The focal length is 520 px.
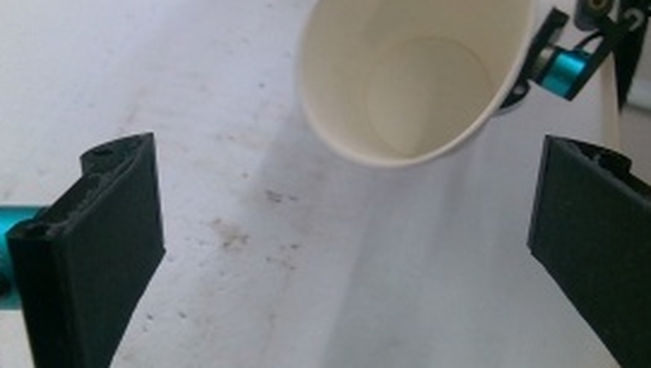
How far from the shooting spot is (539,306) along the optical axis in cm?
23.9

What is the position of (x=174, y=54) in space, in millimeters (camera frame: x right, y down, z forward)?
(-99, -85, 332)

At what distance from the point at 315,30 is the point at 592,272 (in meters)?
0.149

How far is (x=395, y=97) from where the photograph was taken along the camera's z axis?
20.9cm

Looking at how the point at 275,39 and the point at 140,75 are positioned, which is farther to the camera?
the point at 275,39

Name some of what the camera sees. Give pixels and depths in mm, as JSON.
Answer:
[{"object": "cup", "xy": [416, 34], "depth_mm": 209}]

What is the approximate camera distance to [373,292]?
239 mm

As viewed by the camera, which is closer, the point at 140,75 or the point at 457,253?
the point at 457,253

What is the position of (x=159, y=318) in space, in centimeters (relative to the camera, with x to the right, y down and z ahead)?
(-7.3, 5.9, 22.7)

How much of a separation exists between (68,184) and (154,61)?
0.102 m

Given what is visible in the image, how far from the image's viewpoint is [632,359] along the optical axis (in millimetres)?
79

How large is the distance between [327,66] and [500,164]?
0.419 ft

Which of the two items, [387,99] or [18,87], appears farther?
[18,87]

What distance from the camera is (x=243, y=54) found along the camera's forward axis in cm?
33.5

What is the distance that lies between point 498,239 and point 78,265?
8.76 inches

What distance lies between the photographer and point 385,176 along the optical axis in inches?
10.99

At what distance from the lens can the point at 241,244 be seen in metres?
0.251

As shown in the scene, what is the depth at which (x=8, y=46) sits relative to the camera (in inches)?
13.03
